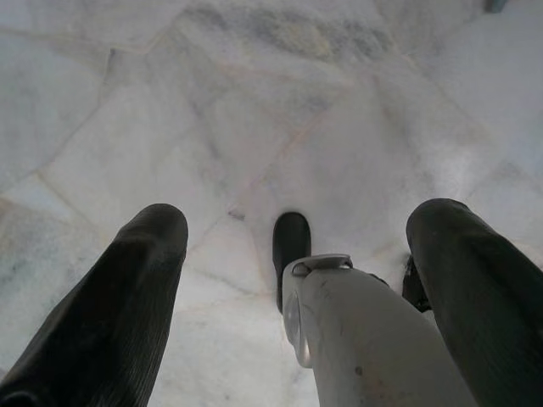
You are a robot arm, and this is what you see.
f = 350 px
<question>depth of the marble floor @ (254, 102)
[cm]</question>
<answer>60.8 cm</answer>
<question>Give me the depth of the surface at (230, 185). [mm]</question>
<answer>616 mm</answer>
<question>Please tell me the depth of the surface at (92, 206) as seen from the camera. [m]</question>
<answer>0.625 m</answer>
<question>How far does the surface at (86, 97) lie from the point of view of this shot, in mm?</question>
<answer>616 mm</answer>
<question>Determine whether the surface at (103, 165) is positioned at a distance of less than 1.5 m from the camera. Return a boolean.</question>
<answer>true</answer>
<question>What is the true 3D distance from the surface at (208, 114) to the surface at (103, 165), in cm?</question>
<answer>21.2 cm</answer>
